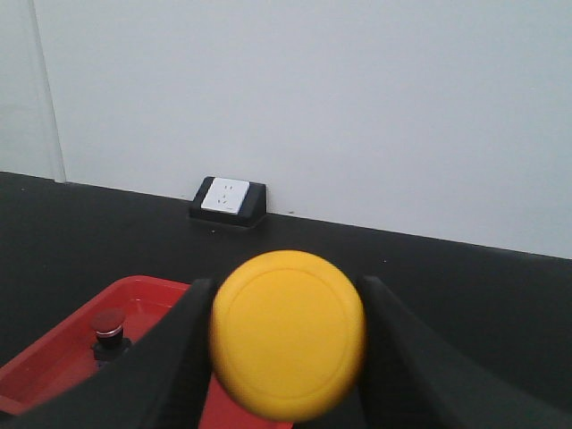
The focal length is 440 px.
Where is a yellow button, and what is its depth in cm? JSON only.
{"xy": [289, 321], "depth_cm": 9.7}
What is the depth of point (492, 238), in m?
0.852
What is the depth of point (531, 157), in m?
0.778
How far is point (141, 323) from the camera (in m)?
0.628
